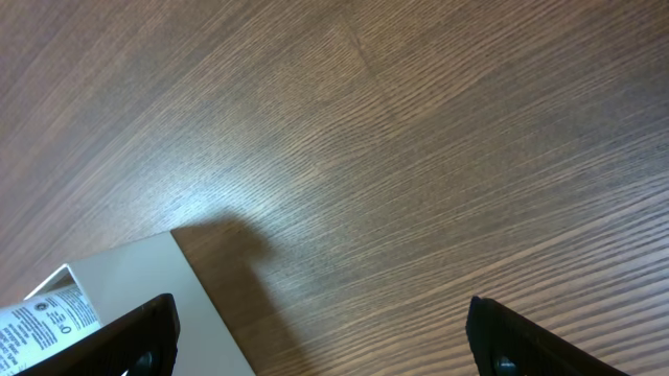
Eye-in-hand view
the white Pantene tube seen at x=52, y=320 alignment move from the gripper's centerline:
20 centimetres left, 12 centimetres down
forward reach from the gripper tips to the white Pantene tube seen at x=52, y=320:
11 centimetres
